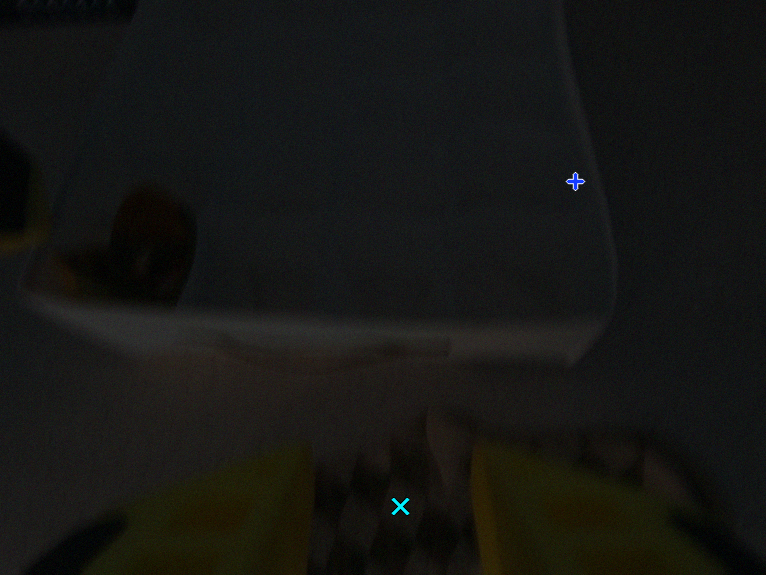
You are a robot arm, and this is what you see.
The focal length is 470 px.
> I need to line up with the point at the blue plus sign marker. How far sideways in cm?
11.0 to the right
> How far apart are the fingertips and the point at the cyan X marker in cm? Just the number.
21.4
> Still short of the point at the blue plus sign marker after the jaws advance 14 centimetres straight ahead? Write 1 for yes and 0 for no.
1
